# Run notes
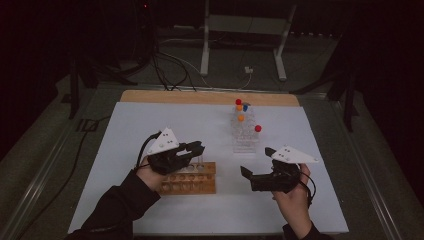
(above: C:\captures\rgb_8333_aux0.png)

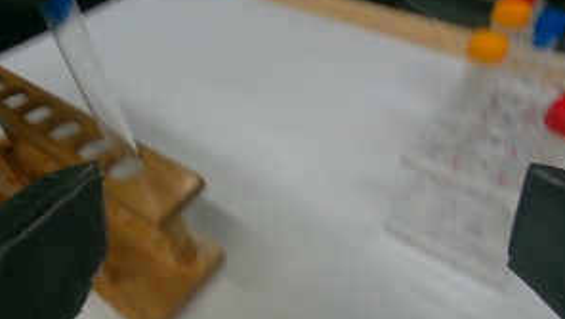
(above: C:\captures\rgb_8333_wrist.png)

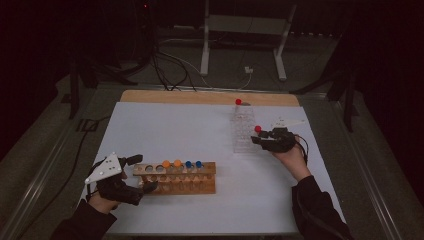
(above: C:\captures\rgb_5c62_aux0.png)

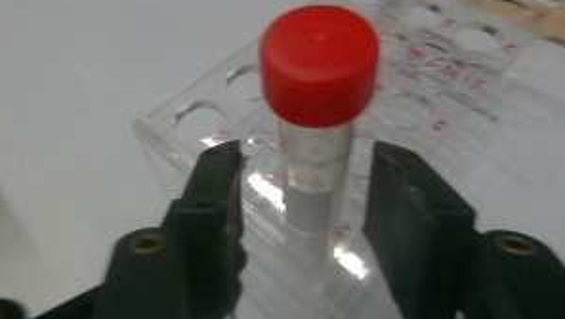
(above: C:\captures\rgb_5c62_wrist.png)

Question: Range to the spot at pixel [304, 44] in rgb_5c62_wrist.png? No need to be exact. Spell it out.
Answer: Seven centimetres

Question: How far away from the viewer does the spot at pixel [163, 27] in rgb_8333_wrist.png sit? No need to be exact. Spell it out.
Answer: Fifty-one centimetres

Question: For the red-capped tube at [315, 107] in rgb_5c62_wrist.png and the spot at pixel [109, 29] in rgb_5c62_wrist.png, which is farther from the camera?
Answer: The spot at pixel [109, 29] in rgb_5c62_wrist.png

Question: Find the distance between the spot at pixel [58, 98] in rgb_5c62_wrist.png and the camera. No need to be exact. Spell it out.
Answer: Twenty-five centimetres

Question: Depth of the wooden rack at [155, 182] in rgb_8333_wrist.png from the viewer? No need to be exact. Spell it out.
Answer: Twenty-two centimetres

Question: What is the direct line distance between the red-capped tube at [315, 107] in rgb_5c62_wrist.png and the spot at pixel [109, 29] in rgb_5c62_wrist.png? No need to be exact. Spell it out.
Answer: Twenty-seven centimetres

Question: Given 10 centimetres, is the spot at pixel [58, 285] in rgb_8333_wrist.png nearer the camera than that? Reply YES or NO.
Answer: YES

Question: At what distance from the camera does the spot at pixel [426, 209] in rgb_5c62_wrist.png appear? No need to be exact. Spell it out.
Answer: Eight centimetres

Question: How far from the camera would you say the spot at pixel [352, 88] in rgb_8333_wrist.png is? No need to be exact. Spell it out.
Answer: Forty-one centimetres

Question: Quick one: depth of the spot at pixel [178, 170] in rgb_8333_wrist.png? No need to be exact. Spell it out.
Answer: Twenty-two centimetres

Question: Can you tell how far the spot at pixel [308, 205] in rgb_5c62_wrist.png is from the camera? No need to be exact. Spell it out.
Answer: Nine centimetres

